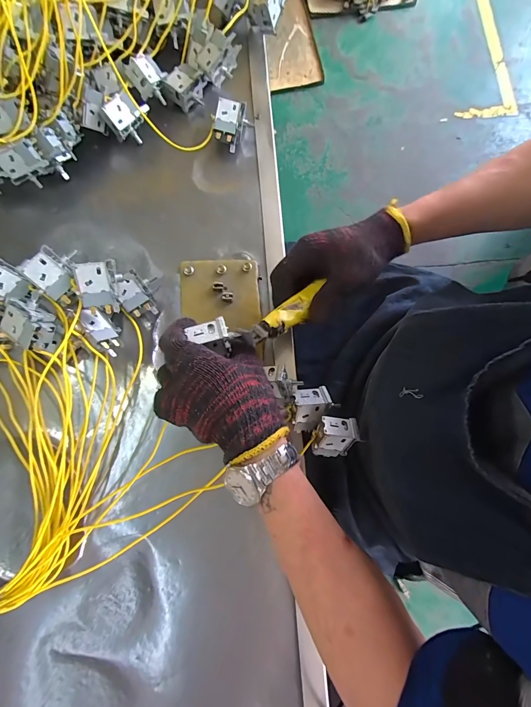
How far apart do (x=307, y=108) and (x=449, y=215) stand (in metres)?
1.354

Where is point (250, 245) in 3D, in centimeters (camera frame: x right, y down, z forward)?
(-1.9, -14.0, 42.0)

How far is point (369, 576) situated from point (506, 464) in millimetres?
132

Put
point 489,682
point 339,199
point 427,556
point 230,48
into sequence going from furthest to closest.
point 339,199, point 230,48, point 427,556, point 489,682

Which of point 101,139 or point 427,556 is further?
point 101,139

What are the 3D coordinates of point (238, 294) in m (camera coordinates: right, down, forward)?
(-0.034, -0.074, 0.404)

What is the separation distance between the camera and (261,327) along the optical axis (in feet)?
1.017

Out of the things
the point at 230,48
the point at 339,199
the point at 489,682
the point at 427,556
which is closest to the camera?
the point at 489,682

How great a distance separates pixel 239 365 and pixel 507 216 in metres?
0.302

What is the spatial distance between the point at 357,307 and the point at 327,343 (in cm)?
6.8

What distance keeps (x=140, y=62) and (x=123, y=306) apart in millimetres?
328

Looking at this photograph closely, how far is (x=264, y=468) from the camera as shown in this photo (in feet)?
0.860

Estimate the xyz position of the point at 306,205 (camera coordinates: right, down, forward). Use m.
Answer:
(0.163, -0.593, 1.289)

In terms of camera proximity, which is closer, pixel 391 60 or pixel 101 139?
pixel 101 139

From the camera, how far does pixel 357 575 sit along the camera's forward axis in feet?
0.806

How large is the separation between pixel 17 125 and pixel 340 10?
167.6 cm

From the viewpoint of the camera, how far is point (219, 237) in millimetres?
421

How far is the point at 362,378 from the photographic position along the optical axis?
0.437 m

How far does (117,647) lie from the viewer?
33.9 centimetres

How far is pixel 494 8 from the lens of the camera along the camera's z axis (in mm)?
1407

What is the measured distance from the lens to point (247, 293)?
15.94 inches

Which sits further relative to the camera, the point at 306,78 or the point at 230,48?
the point at 306,78

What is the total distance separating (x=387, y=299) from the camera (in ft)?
1.508
